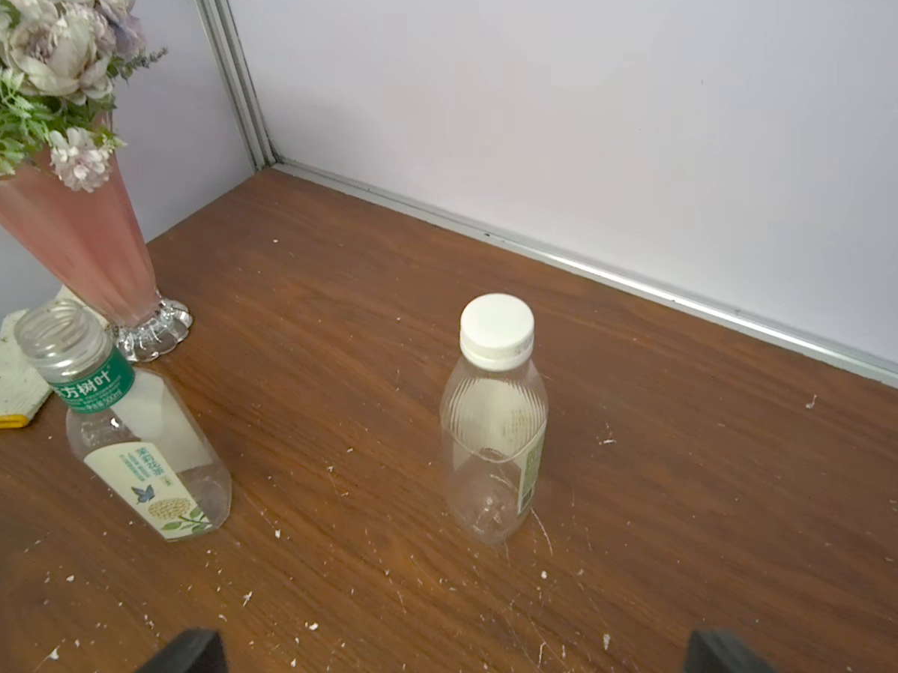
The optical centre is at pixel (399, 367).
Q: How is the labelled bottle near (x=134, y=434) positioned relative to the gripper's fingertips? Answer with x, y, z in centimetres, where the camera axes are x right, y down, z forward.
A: (-19.7, -1.1, 23.6)
